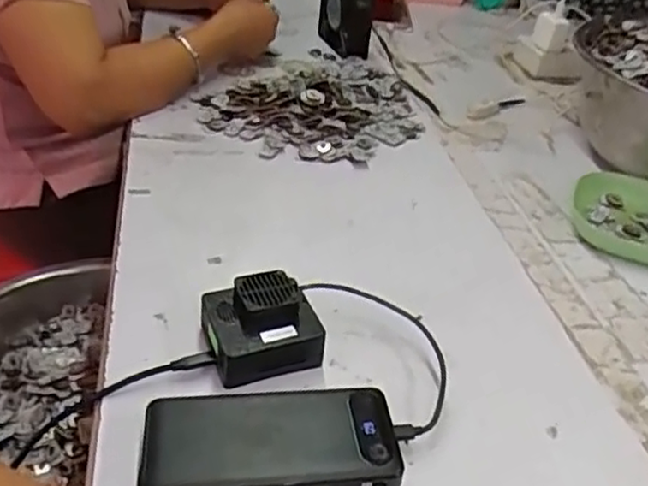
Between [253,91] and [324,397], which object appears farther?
[253,91]

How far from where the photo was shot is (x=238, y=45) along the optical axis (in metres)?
0.952

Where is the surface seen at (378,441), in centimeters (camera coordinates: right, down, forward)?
(3.4, 12.4, 42.7)

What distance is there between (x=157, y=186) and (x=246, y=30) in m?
0.350

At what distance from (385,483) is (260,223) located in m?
0.303

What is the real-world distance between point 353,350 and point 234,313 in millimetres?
98

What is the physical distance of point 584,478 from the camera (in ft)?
1.487

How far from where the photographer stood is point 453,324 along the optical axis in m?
0.572

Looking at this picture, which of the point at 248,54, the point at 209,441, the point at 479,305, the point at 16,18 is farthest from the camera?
the point at 248,54

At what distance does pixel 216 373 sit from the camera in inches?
19.38

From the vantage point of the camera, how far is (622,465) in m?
0.465

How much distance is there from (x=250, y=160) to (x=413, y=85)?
372mm

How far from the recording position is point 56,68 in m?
0.771

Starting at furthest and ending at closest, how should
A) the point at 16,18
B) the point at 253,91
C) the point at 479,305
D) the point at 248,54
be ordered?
the point at 248,54
the point at 253,91
the point at 16,18
the point at 479,305

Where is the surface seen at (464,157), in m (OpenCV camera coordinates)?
(0.174, -0.106, 0.839)

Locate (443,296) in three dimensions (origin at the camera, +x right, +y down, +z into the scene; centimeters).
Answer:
(10.6, 4.7, 59.9)

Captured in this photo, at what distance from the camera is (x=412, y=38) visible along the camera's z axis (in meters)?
1.282

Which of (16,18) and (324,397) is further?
(16,18)

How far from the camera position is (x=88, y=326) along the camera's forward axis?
35.31 inches

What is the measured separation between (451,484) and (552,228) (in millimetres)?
363

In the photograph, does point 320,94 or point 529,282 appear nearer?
point 529,282

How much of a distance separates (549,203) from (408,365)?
33.0 centimetres

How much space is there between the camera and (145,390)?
0.479m
